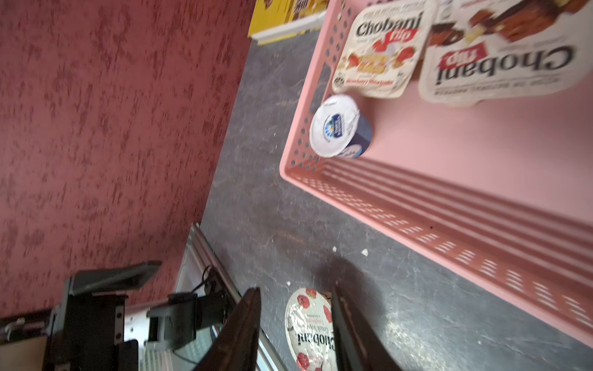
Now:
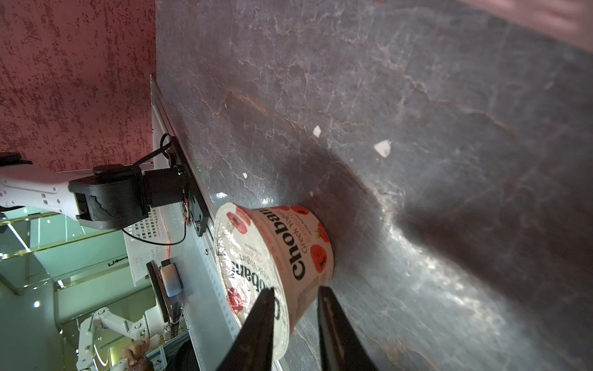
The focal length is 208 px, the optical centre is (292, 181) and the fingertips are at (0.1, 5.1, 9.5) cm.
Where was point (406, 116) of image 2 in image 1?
[370, 239]
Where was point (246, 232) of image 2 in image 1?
[309, 306]
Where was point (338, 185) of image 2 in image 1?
[349, 274]
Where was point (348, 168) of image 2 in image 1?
[353, 264]
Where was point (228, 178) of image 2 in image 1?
[272, 289]
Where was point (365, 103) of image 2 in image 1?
[353, 235]
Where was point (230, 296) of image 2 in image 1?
[299, 358]
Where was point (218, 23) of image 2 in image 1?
[268, 199]
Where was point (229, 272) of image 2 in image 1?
[296, 342]
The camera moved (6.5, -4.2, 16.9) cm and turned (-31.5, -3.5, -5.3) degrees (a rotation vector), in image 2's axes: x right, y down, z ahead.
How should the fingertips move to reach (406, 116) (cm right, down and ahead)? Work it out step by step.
Match in image 1: (370, 239)
Lens distortion: small, but non-square pixels can throw off triangulation
Depth ≈ 10.1 cm
Right of the camera ≈ 5.6 cm
Down from the camera ≈ -3.0 cm
Offset = (right, down, depth) - fingertips = (5.6, -3.0, 10.1) - (0.1, 5.1, 9.5) = (5.5, -8.1, 0.6) cm
If I closed now, would that point be between the fingertips? no
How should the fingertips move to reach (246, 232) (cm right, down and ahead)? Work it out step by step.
Match in image 1: (309, 306)
Lens distortion: small
With the camera's turn undone = (309, 306) rotated by (31.5, 3.5, 5.3) degrees = (314, 181)
Disparity in x = 314 - 246 = 68 px
Pixels from centre = 314 - 292 = 22 px
Depth = (focal length × move right - pixels from centre × move ahead) / disparity = (208 × 6.5 - 22 × 16.9) / 68 = (1352 - 371.8) / 68 = 980.2 / 68 = 14.4 cm
Right of the camera ≈ -3.2 cm
Down from the camera ≈ 3.3 cm
Offset = (right, down, depth) - fingertips = (-3.2, 3.3, 14.4) - (0.1, 5.1, 9.5) = (-3.3, -1.8, 4.9) cm
If I closed now, would that point be between the fingertips? no
